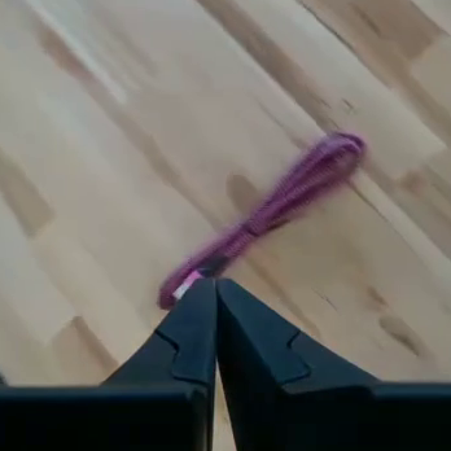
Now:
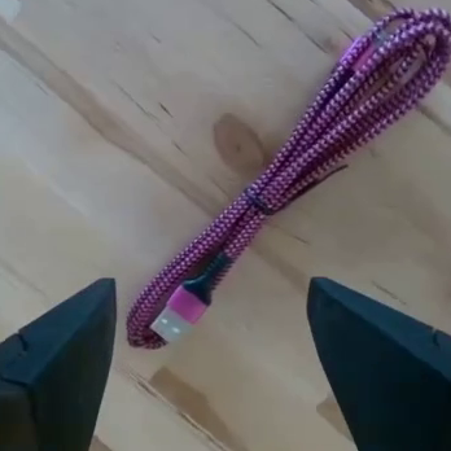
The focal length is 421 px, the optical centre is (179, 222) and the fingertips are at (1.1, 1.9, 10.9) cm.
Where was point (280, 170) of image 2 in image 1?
[262, 210]
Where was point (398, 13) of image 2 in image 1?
[338, 132]
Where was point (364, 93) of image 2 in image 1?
[314, 174]
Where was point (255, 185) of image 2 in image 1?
[247, 217]
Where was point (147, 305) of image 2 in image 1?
[173, 280]
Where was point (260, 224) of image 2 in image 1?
[249, 240]
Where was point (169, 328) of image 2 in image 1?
[183, 294]
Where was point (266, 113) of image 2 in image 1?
[261, 177]
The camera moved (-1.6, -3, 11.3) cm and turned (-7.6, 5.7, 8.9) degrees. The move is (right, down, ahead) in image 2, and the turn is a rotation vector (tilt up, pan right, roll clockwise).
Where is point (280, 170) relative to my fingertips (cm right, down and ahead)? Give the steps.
Match in image 1: (262, 210)
Lens distortion: small
With the camera's turn undone = (262, 210) rotated by (7.6, -5.7, -8.9) degrees = (213, 145)
Disparity in x = 213 - 280 = -67 px
Pixels from centre = 213 - 179 = 34 px
Depth = (focal length * move right - pixels from centre * move ahead) / disparity = (421 * (-1.6) - 34 * 11.3) / (-67) = (-673.6 - 384.2) / (-67) = -1057.8 / (-67) = 15.8 cm
Right of the camera = (x - centre x) * depth / focal length = (280 - 179) * 15.8 / 421 = 3.8 cm
Down from the camera = (y - centre y) * depth / focal length = (170 - 222) * 15.8 / 421 = -2.0 cm
From the fingertips = (right, down, depth) - fingertips = (3.8, -2.0, 15.8) - (1.1, 1.9, 10.9) = (2.7, -3.9, 4.9) cm
Between the fingers? no
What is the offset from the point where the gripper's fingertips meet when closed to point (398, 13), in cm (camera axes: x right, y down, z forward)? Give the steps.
Match in image 1: (338, 132)
Lens distortion: small
With the camera's turn undone = (338, 132) rotated by (7.6, -5.7, -8.9) degrees = (277, 55)
Disparity in x = 277 - 398 = -121 px
Pixels from centre = 277 - 179 = 98 px
Depth = (focal length * move right - pixels from centre * move ahead) / disparity = (421 * (-1.6) - 98 * 11.3) / (-121) = (-673.6 - 1107.4) / (-121) = -1781 / (-121) = 14.7 cm
Right of the camera = (x - centre x) * depth / focal length = (398 - 179) * 14.7 / 421 = 7.6 cm
Down from the camera = (y - centre y) * depth / focal length = (13 - 222) * 14.7 / 421 = -7.3 cm
From the fingertips = (right, down, depth) - fingertips = (7.6, -7.3, 14.7) - (1.1, 1.9, 10.9) = (6.5, -9.2, 3.8) cm
Between the fingers? no
